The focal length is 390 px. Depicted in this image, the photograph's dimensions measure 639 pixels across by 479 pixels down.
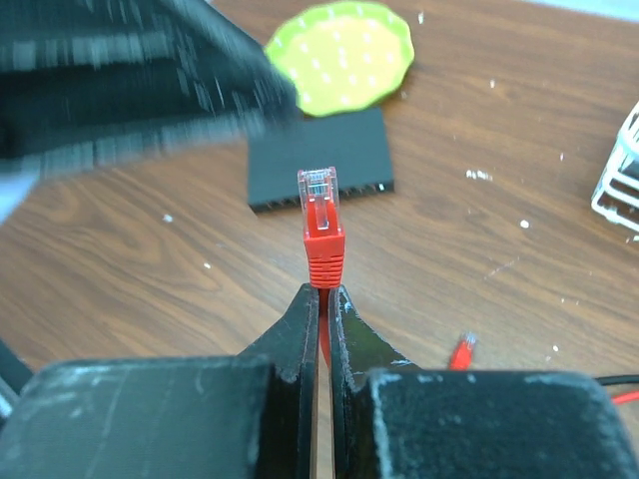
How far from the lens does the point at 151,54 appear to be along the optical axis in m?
0.09

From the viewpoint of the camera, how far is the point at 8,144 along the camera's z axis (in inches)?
3.42

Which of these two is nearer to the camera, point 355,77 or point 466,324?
point 466,324

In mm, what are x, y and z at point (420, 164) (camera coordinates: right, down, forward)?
(103, -90, 435)

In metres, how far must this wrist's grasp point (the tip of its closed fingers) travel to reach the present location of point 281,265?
0.27

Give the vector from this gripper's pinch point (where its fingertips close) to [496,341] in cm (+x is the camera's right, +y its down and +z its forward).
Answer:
(15.1, 6.7, 19.7)

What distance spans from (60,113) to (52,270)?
1.548 feet

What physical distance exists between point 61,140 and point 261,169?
35.5cm

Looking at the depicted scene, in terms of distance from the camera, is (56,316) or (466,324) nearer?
(466,324)

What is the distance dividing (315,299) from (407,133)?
371 mm

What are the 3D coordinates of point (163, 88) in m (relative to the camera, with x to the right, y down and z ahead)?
(-0.041, -0.039, 0.096)

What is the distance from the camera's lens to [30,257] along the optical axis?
0.49 meters

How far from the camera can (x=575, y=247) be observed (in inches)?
14.42

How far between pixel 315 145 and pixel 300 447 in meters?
0.41

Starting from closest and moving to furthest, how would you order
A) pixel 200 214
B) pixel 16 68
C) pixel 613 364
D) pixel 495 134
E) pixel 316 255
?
pixel 16 68 → pixel 316 255 → pixel 613 364 → pixel 495 134 → pixel 200 214

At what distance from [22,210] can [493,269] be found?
1.950 feet

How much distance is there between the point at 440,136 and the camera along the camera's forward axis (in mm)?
444

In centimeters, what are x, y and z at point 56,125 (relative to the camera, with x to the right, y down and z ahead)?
(-6.4, -2.9, 9.2)

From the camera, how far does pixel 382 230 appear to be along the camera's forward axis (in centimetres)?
41.1

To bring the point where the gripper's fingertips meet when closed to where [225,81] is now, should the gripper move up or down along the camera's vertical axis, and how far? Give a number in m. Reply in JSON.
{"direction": "up", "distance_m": 0.060}

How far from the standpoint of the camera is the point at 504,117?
43.9 cm

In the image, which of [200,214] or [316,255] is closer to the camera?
[316,255]

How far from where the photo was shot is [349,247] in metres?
0.41

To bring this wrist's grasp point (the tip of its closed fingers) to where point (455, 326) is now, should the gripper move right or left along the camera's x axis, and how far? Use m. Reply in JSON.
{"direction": "right", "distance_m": 0.119}

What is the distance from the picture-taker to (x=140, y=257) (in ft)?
1.49

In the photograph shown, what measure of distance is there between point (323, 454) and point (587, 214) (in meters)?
0.33

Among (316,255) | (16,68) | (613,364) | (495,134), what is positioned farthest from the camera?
(495,134)
